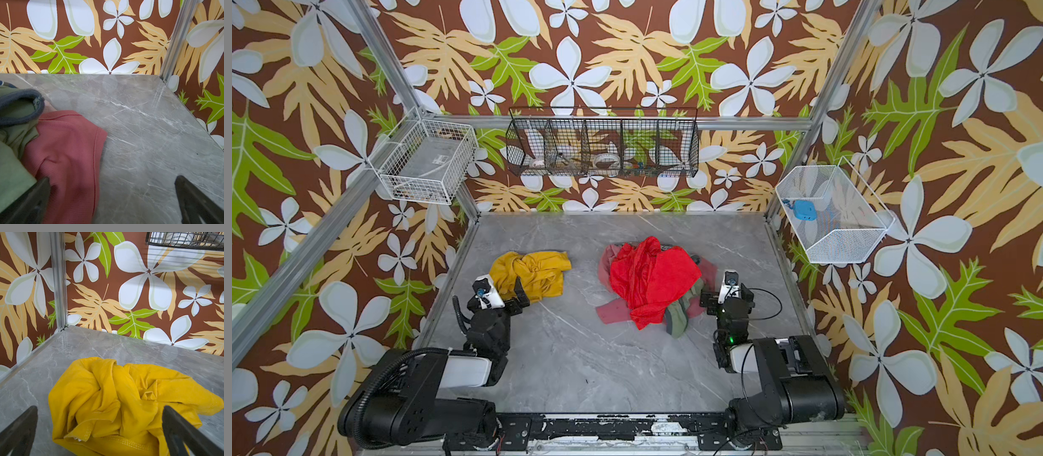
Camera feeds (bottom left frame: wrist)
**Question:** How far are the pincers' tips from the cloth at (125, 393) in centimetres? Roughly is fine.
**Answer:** 8 cm

